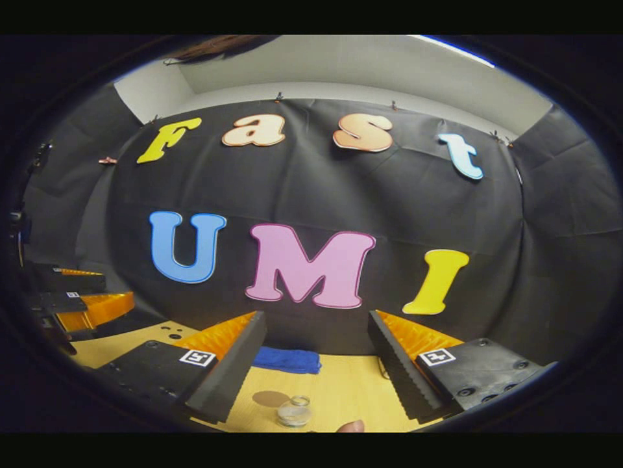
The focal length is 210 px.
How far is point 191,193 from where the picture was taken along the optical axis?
28.54 inches

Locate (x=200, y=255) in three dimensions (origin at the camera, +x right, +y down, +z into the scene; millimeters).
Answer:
(-415, 80, 718)

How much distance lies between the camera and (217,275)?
28.43 inches

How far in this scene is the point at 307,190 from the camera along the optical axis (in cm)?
70.2

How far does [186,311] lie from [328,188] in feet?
2.450

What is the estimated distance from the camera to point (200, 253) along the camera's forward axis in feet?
2.358

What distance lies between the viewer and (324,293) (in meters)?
0.695

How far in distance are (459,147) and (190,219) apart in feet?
3.826

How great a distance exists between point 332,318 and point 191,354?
70.8cm

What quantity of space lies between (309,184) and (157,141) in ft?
2.431

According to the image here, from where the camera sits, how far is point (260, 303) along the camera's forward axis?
28.28 inches

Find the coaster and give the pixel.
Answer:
(271, 398)

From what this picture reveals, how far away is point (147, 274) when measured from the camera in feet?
2.123

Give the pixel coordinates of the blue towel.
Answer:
(288, 359)

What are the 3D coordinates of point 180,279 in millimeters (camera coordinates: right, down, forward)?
(-500, 181, 683)

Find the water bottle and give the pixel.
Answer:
[294,413]

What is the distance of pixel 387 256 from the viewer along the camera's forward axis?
2.271 feet
